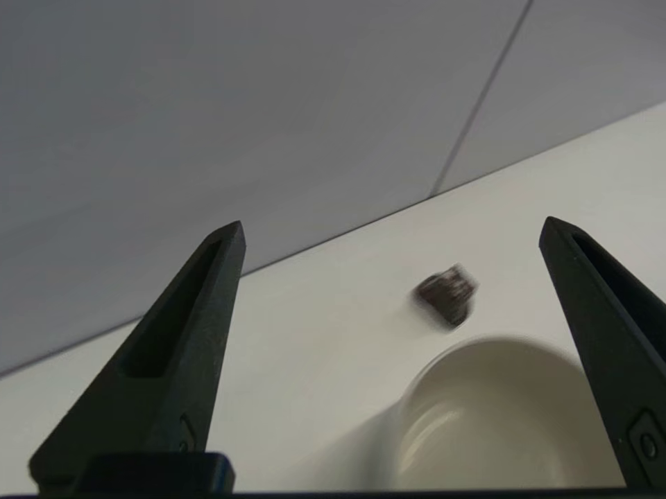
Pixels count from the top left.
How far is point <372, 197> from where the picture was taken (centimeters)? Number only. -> 27.1
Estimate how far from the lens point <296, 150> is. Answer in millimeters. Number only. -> 197
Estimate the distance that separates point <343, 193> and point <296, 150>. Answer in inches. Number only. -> 2.3
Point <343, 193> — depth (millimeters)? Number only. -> 249
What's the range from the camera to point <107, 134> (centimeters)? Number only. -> 14.4
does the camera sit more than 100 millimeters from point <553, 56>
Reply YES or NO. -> YES
